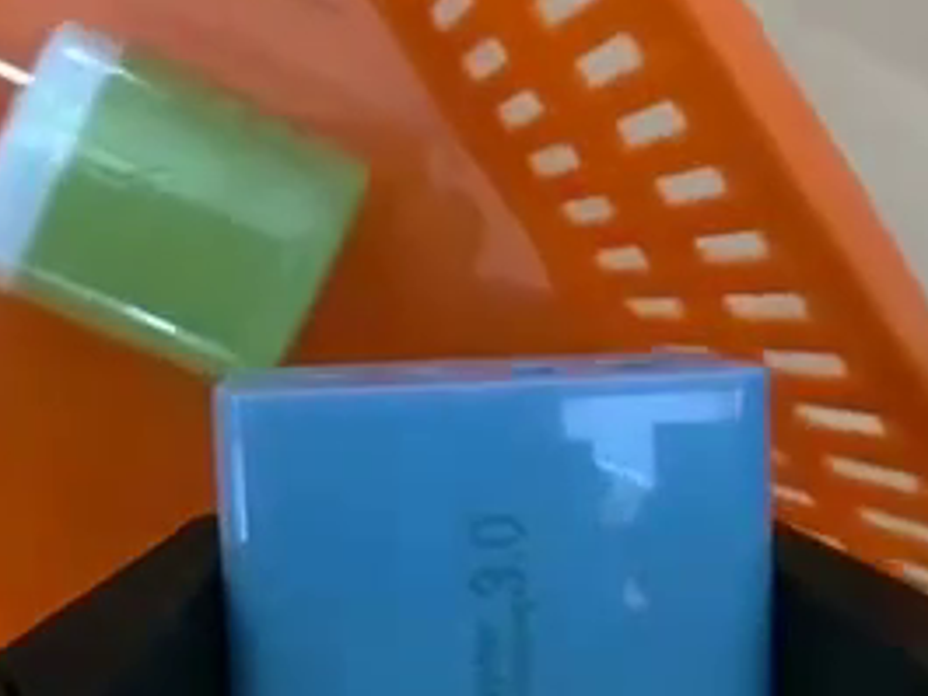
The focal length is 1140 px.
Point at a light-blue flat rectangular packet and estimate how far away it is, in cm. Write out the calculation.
Location: (495, 669)
Endpoints: (234, 686), (770, 683)
Size in pixels = √((770 - 234)² + (686 - 683)²) = 536 px
Real size ≈ 4.3 cm
Distance from the camera = focal length × real size / size in pixels = 1140 × 4.3 / 536 = 9.1 cm
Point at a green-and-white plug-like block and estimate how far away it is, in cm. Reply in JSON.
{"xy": [159, 211], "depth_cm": 12.4}
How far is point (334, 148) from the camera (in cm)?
13.4
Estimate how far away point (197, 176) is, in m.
0.124
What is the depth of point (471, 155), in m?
0.145
